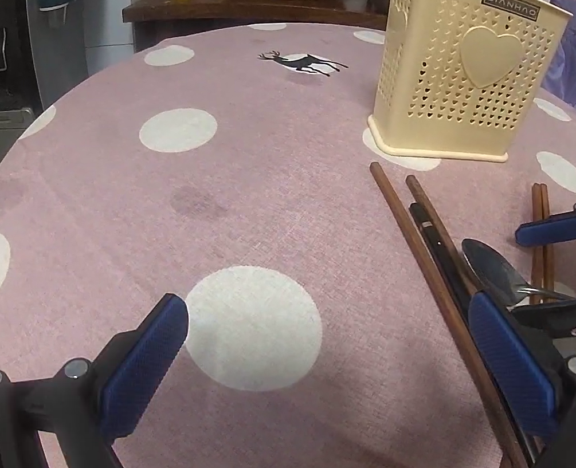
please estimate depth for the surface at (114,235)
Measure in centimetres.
I'd estimate 19.8 cm.
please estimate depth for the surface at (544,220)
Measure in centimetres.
I'd estimate 17.9 cm.
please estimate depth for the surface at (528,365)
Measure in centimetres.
I'd estimate 6.7 cm.
